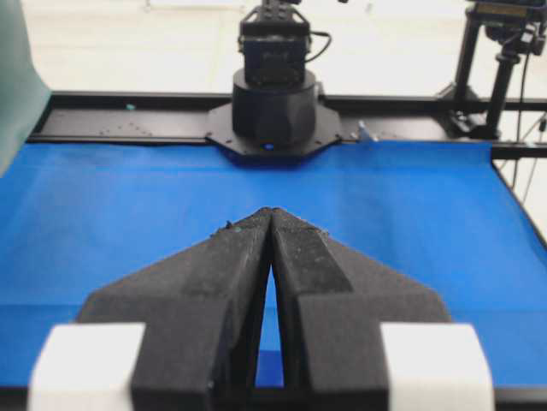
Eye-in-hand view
pixel (81, 235) depth ... 62.7 centimeters
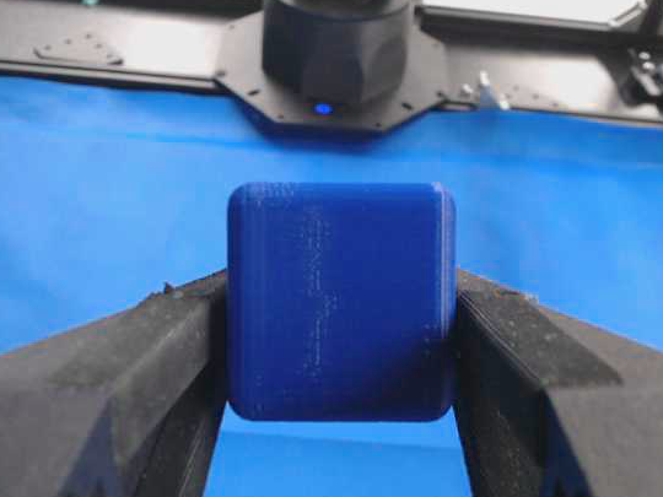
pixel (461, 480) depth ... 44.4 centimeters
